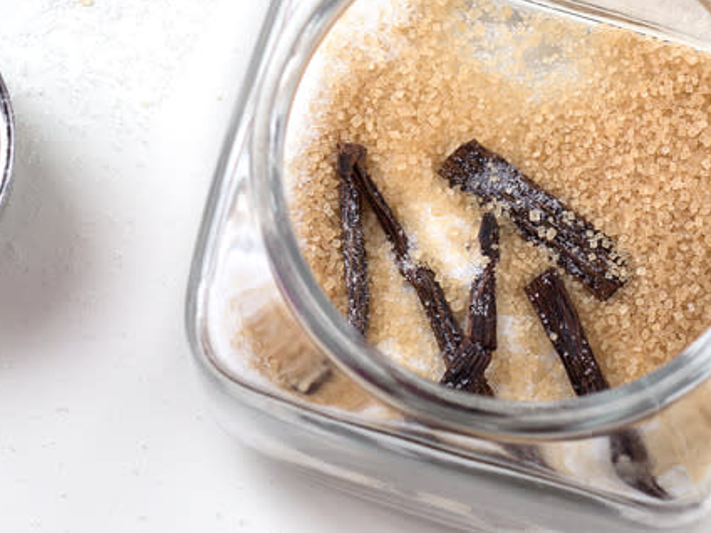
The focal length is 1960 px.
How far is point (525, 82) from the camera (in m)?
0.378
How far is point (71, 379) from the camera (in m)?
0.416
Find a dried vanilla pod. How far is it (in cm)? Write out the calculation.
Position in the image: (587, 374)
Opposite edges: (537, 277), (659, 498)
Size in the image = sqrt((659 - 537)**2 + (498 - 277)**2) = 252 px
Physical size ~ 4.7 cm
Distance = focal length * physical size / size in the image = 1960 * 4.7 / 252 = 36.6 cm
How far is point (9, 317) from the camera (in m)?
0.418
